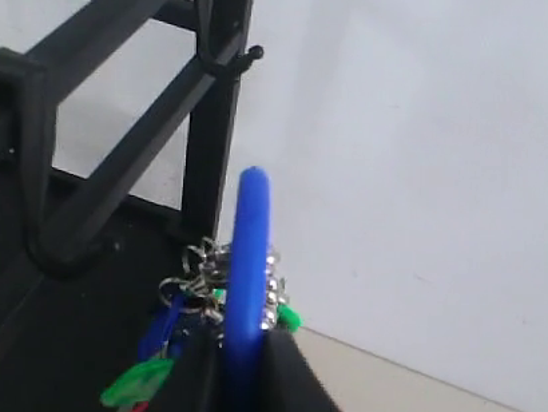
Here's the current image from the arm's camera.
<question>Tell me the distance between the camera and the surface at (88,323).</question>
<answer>34.6 cm</answer>
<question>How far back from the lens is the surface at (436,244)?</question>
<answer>47.2 cm</answer>
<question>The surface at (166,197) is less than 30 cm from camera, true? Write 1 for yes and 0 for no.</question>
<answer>0</answer>
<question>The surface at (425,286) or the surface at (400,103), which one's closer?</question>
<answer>The surface at (400,103)</answer>
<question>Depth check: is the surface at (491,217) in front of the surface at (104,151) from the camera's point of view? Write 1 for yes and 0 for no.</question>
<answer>1</answer>
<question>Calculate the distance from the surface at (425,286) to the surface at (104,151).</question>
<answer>27.5 cm</answer>
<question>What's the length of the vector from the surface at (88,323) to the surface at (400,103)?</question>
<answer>22.4 cm</answer>
